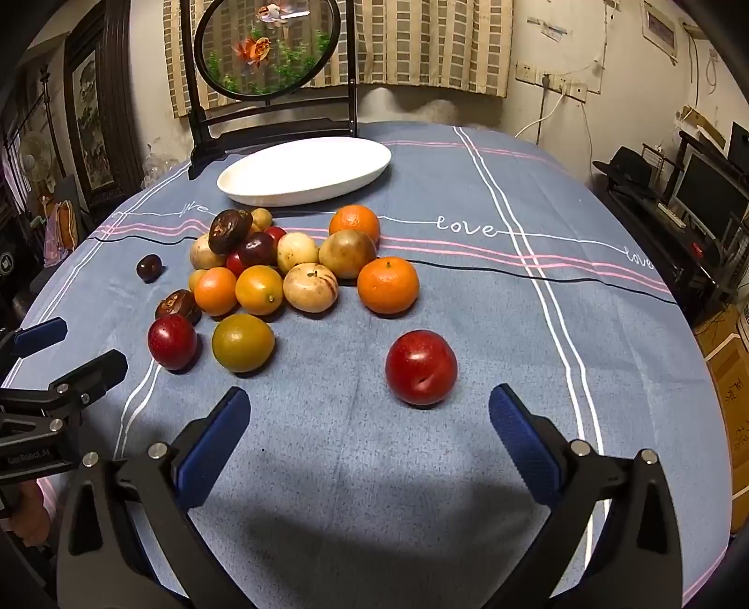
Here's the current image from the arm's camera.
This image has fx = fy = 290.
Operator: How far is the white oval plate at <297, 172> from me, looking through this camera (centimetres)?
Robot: 40.8
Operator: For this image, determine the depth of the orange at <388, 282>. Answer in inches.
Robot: 7.6
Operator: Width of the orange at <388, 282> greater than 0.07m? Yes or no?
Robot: no
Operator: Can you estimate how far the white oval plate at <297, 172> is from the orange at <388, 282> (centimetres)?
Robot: 31.5
